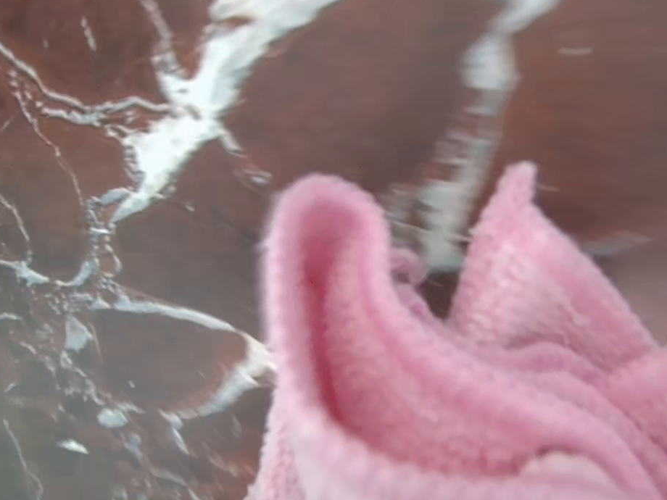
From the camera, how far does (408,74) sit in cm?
12.2

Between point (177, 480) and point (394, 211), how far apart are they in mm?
134

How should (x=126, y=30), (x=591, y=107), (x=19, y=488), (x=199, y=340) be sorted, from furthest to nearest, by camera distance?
(x=19, y=488) > (x=199, y=340) > (x=126, y=30) > (x=591, y=107)

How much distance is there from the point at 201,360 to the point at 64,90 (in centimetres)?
8.5

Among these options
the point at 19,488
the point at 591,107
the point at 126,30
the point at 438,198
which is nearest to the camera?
the point at 591,107

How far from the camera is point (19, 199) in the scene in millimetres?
186

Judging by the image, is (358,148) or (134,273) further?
(134,273)

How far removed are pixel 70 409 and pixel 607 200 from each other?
0.668 feet

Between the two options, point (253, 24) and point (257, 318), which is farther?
point (257, 318)

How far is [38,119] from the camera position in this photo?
173mm

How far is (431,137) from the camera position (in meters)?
0.12

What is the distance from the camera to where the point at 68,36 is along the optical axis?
0.16 meters

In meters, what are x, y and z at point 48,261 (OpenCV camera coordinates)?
(-0.093, 0.005, 0.190)

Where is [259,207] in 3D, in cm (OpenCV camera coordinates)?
(-1.9, -1.1, 15.0)

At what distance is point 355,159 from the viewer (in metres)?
0.13

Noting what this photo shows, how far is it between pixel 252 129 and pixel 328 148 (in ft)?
0.07

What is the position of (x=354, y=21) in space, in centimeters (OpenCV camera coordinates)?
(0.7, -5.2, 12.4)

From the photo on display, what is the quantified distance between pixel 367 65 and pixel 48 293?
0.14 meters

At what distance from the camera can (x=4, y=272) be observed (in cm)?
20.0

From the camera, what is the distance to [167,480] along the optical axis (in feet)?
0.65

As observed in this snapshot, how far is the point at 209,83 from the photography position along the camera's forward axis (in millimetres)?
145

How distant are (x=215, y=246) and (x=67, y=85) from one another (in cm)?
6.0

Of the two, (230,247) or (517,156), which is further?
(230,247)
